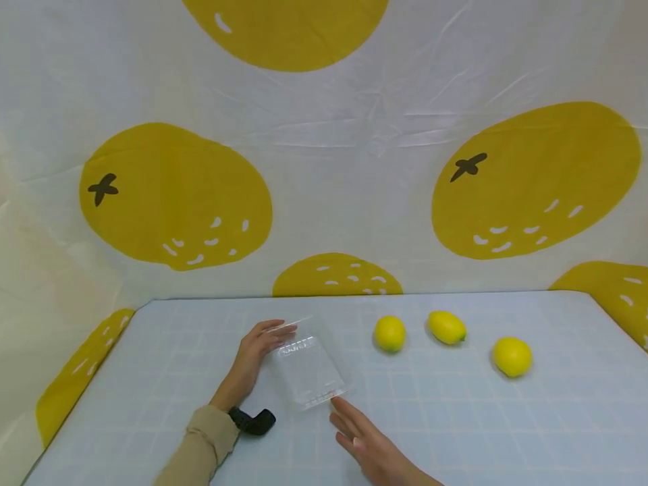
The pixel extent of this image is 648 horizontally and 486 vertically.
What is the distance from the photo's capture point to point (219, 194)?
0.551 m

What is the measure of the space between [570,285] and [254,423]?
0.706 meters

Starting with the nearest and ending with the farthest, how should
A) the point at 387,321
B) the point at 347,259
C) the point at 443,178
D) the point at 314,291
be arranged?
the point at 443,178 → the point at 387,321 → the point at 347,259 → the point at 314,291

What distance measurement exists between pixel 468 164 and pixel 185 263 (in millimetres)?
578

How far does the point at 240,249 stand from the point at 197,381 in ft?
0.906

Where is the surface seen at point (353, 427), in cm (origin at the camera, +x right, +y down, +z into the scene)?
(4.2, 28.8, 44.0)

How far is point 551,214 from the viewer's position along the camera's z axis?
576 mm

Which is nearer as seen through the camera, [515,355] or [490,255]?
[515,355]

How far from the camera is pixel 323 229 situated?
1.985 feet

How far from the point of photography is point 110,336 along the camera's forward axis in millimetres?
584

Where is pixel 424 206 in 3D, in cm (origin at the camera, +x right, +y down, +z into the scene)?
(18.3, -7.3, 56.8)

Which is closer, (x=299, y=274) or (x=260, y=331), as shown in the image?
(x=260, y=331)

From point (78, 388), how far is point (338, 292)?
20.21 inches

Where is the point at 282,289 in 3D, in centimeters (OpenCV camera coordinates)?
(-9.8, 12.0, 73.2)

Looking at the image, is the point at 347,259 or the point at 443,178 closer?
the point at 443,178

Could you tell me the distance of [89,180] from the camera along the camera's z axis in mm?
491

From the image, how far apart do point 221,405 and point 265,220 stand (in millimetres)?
341

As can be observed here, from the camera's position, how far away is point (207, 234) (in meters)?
0.608

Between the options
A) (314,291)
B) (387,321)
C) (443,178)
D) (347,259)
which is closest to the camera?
(443,178)

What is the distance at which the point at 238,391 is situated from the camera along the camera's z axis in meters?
0.479

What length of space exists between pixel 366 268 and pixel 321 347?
203 millimetres

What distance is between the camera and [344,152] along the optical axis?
0.500m

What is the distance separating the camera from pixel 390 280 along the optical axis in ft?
2.299
